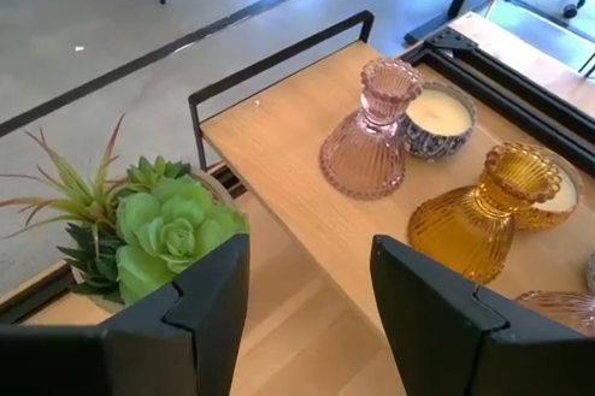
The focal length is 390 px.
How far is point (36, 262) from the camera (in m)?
1.322
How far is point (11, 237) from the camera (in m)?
1.370
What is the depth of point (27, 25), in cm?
202.7
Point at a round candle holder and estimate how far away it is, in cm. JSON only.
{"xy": [431, 145], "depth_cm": 30.4}
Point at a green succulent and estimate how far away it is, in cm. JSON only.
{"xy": [175, 225], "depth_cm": 27.4}
